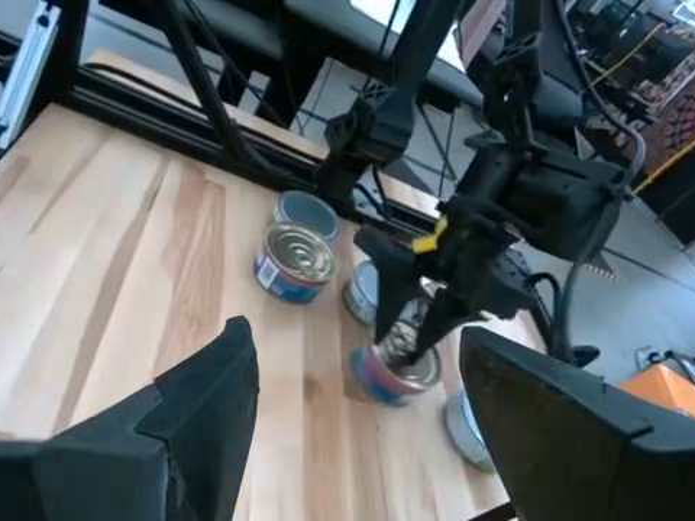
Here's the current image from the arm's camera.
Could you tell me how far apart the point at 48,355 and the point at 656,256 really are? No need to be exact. About 535 cm.
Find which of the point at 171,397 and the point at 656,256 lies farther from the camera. The point at 656,256.
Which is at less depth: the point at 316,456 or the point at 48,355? The point at 48,355.
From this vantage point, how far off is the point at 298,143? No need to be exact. About 72 cm.
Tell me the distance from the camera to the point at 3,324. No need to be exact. About 33 cm.
